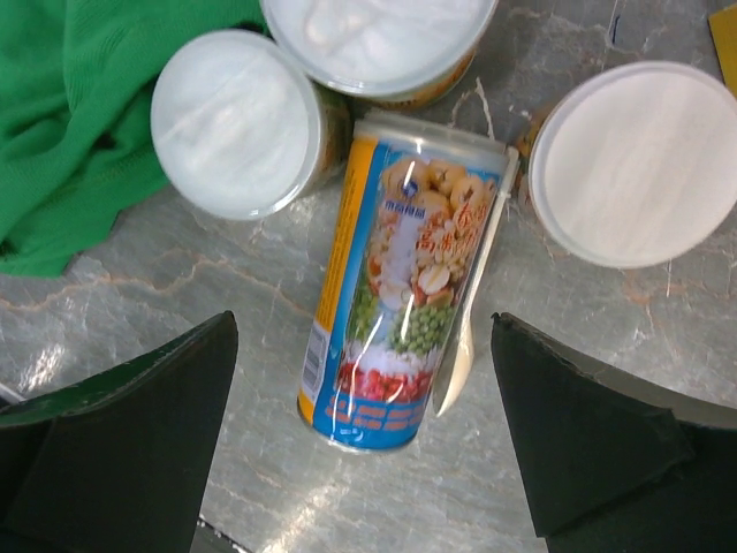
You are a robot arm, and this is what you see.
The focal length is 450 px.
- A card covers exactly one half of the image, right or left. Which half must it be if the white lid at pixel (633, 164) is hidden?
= right
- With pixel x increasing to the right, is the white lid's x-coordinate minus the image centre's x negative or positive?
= positive
